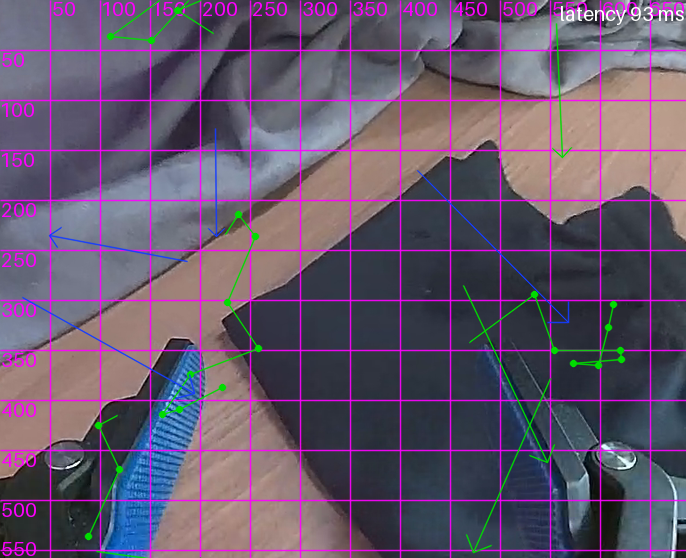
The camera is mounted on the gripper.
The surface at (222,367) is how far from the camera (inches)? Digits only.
8.4
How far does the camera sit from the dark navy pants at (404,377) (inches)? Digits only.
8.2
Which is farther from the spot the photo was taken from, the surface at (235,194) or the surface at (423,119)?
surface at (423,119)
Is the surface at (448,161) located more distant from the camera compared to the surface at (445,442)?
Yes.
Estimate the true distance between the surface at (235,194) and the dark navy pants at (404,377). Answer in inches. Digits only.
4.1
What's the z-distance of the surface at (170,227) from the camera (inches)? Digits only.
8.7
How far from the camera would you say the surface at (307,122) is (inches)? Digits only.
10.2
